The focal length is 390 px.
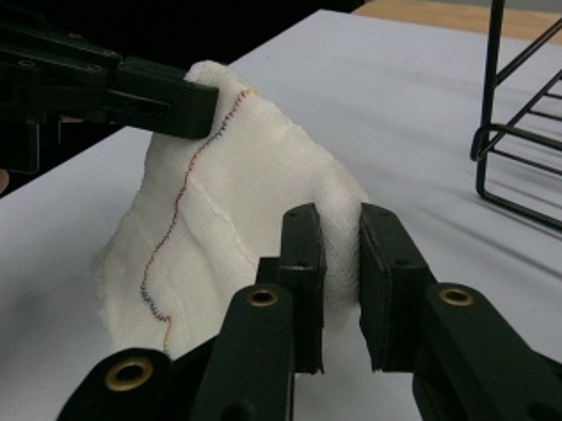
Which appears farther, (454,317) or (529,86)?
(529,86)

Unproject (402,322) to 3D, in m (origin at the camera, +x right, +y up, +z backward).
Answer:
(0.024, -0.022, -0.075)

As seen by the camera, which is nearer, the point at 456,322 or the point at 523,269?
the point at 456,322

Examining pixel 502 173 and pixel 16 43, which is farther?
pixel 502 173

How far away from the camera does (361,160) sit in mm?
247

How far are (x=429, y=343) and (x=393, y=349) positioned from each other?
0.036 feet

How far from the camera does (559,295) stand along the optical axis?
15.4 cm

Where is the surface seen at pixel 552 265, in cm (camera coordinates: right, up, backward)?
(12.1, -2.5, -16.4)

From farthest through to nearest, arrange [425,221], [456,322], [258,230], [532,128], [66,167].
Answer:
[66,167] → [532,128] → [425,221] → [258,230] → [456,322]

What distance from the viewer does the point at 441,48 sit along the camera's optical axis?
317 millimetres

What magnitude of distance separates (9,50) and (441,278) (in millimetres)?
195

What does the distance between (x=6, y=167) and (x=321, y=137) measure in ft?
0.601

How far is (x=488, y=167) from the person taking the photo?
0.701 feet

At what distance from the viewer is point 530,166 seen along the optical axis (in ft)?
0.675

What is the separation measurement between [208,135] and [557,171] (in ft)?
0.588

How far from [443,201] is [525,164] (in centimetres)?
5.2

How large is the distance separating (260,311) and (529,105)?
189mm

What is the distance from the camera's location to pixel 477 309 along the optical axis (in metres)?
0.063

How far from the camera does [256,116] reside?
155mm

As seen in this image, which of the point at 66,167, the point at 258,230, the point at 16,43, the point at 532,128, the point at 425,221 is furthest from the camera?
the point at 66,167

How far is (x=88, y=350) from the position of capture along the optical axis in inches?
7.93

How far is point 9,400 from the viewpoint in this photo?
0.194 metres

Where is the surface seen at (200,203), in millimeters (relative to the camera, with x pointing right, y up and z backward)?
(-34, 3, -165)
